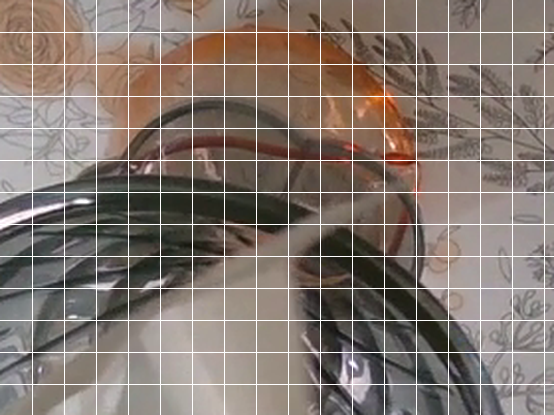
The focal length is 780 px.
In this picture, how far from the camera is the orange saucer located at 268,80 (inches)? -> 10.1
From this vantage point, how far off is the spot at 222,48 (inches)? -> 10.2
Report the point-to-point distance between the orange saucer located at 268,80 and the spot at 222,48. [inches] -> 0.7
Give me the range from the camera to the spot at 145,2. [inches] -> 10.2
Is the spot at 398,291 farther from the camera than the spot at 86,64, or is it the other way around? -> spot at 86,64
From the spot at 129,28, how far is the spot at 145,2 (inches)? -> 0.4
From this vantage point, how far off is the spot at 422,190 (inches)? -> 10.6
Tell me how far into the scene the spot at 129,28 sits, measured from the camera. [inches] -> 10.3
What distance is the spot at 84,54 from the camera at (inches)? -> 10.4
